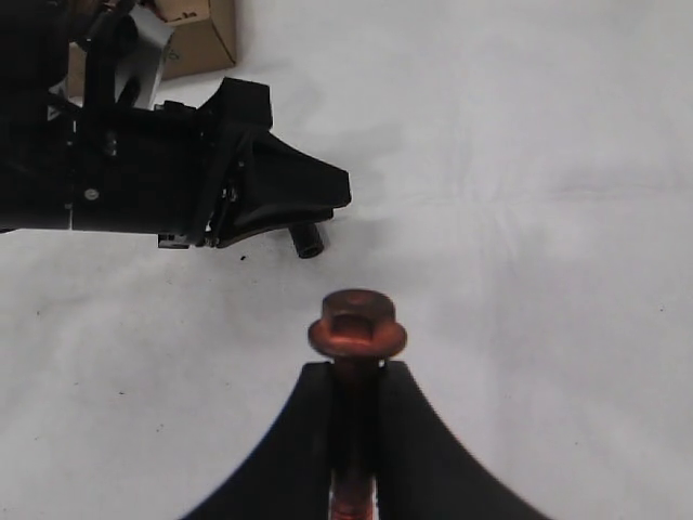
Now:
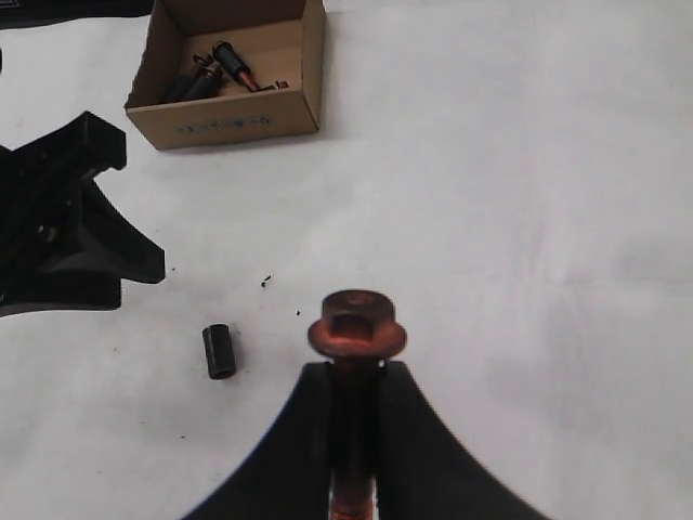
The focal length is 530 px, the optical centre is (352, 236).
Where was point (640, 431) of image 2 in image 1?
[569, 338]
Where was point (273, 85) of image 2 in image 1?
[180, 16]
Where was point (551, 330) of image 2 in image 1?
[482, 250]
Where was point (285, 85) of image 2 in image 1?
[193, 15]
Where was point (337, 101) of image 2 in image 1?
[253, 31]
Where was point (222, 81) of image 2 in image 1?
[129, 17]
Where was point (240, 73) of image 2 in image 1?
[145, 7]
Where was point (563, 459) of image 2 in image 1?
[498, 372]
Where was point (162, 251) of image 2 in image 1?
moved
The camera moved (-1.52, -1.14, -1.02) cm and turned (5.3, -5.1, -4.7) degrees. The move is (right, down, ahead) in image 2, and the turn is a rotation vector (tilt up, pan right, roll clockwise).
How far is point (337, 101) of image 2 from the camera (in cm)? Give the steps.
In image 1: (253, 31)
Lens distortion: small
With the camera's turn undone = (253, 31) rotated by (-5.3, 5.1, 4.7) degrees = (318, 82)
Disparity in x = 318 - 337 = -19 px
Pixels from centre = 318 - 352 = -34 px
Depth = (focal length * move right - pixels from centre * move ahead) / disparity = (530 * (-1.52) - (-34) * (-1.02)) / (-19) = (-805.6 - 34.68) / (-19) = -840.28 / (-19) = 44.2 cm
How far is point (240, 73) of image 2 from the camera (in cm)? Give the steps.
In image 1: (145, 7)
Lens distortion: small
With the camera's turn undone = (145, 7) rotated by (-5.3, 5.1, 4.7) degrees = (220, 55)
Disparity in x = 220 - 240 = -20 px
Pixels from centre = 220 - 352 = -132 px
Depth = (focal length * move right - pixels from centre * move ahead) / disparity = (530 * (-1.52) - (-132) * (-1.02)) / (-20) = (-805.6 - 134.64) / (-20) = -940.24 / (-20) = 47.0 cm
